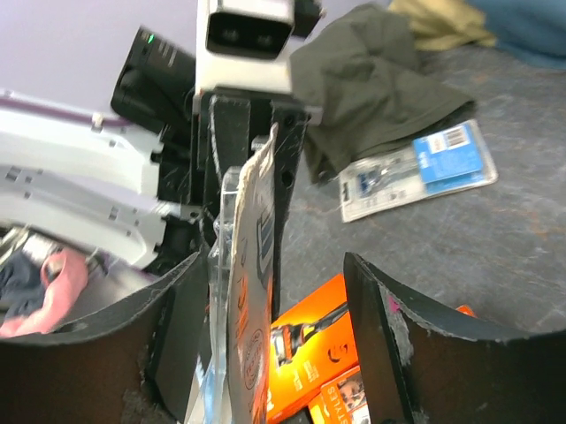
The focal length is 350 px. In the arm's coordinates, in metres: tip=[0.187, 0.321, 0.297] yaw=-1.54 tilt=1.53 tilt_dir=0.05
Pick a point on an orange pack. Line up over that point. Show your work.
Orange pack: pixel (313, 346)
Spot straight below the gripper: (276, 260)
Gap right in the image ≈ -0.109 m, after correcting for the viewing angle (in raw pixels, the point is right of the landing spot)
Gap up in the image ≈ 0.048 m, after correcting for the viewing angle (in raw pixels, the point is below the landing spot)
Image right, in the arm's axes = (cos(yaw), sin(yaw)) = (cos(-1.54), sin(-1.54)) = (0.031, -1.000)
Image up, in the arm's axes = (-sin(yaw), cos(yaw)) = (1.000, 0.031)
Move = gap right × image right + gap up × image up = -0.109 × (0.031, -1.000) + 0.048 × (1.000, 0.031) = (0.045, 0.110) m
Target = tip + move = (0.187, 0.321) + (0.045, 0.110) = (0.232, 0.431) m
Distance to move = √(0.045² + 0.110²) = 0.119 m
Lined up already (within 0.02 m)? 0.119 ≥ 0.02, so no
